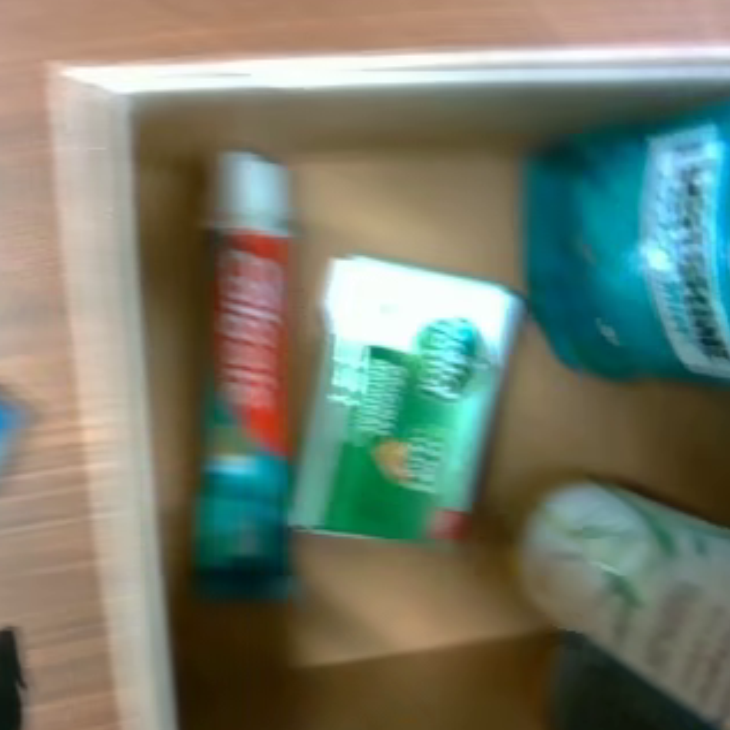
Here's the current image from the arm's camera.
Estimate how far from the lens the toothpaste tube located at (245,484) is. Give it in inches. Use a full sentence.
Looking through the camera, the toothpaste tube located at (245,484) is about 9.6 in away.

Does a 1 in opening suffice to grasp the green soap pack located at (417,323) across its width? (Y/N)
N

how big is the green soap pack located at (417,323) lengthwise
Give it in inches. Use a full sentence.
The longest side of the green soap pack located at (417,323) is approximately 3.4 in.

In this picture, how far from the camera is the box located at (346,701) in inches? Use a full sentence.
From where the picture was taken, the box located at (346,701) is about 10.2 in away.

How far is the green soap pack located at (417,323) from where the picture was taken in inches? Use a full sentence.
The green soap pack located at (417,323) lies at roughly 9.2 in from the camera.

